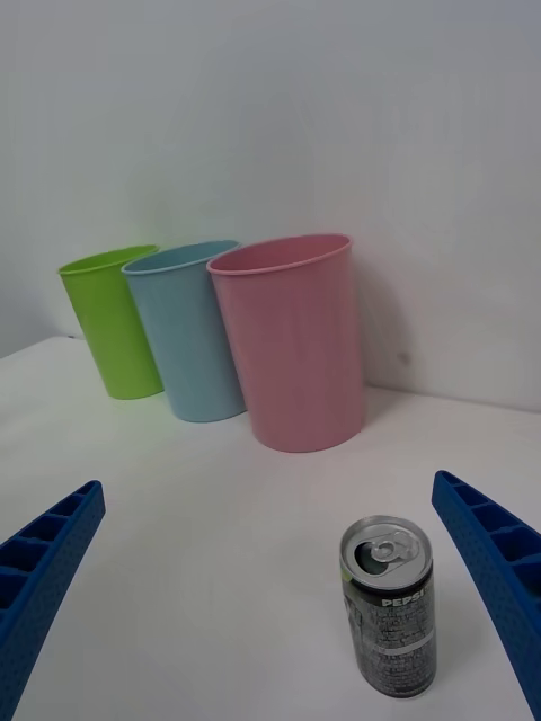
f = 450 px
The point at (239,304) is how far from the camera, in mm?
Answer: 454 mm
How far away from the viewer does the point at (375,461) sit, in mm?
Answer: 480 mm
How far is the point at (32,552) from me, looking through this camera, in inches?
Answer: 4.2 in
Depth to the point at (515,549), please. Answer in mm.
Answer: 109 mm
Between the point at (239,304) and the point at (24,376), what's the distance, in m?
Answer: 0.686 m
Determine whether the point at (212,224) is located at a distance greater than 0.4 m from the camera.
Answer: yes
